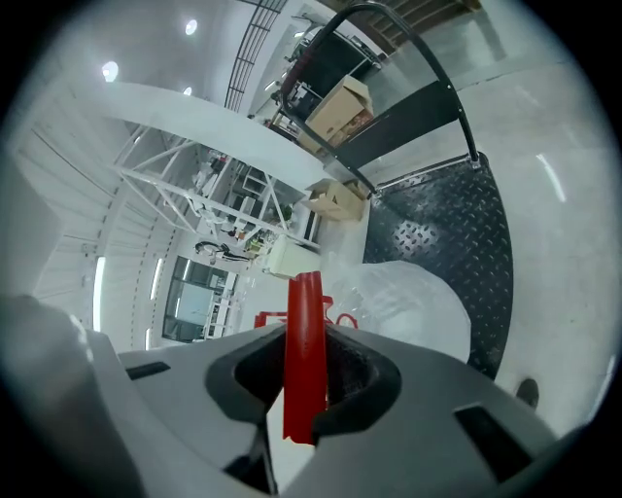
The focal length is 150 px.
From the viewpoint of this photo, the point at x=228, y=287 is 4.84 metres away.
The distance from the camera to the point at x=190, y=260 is 4.66 metres.
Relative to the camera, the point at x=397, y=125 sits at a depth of 0.35 metres.
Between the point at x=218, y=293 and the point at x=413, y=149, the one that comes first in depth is the point at x=413, y=149.
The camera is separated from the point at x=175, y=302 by 4.30 metres.
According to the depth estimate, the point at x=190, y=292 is 4.63 metres from the camera.
